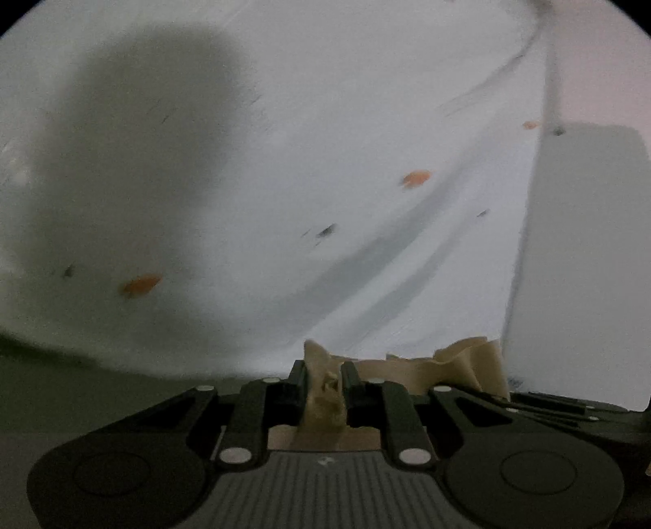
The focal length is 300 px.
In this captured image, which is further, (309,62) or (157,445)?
(309,62)

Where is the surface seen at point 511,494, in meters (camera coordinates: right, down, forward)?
(0.037, 0.039, 0.041)

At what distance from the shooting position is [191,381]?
417 mm

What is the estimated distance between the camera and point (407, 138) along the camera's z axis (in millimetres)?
513

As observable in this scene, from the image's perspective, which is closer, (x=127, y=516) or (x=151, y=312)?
(x=127, y=516)

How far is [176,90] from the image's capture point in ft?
1.094

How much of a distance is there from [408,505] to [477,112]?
2.493ft

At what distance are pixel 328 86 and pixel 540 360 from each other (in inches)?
32.60

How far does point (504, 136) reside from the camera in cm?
60.0

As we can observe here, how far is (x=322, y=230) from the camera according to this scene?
1.697 feet

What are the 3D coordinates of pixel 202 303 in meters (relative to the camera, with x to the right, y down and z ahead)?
(-0.201, 0.020, 0.483)

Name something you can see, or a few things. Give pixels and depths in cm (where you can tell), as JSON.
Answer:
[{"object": "white panel", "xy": [578, 264], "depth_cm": 59.2}, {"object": "beige garment", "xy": [451, 363]}, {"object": "white cloth", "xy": [309, 162], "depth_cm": 46.2}]

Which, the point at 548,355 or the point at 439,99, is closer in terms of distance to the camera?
the point at 439,99

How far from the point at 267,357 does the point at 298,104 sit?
0.453m

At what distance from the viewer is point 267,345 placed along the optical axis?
1.883 feet

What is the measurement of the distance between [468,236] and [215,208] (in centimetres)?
57.8

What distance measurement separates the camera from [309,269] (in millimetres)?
542

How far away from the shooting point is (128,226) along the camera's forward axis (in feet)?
1.255
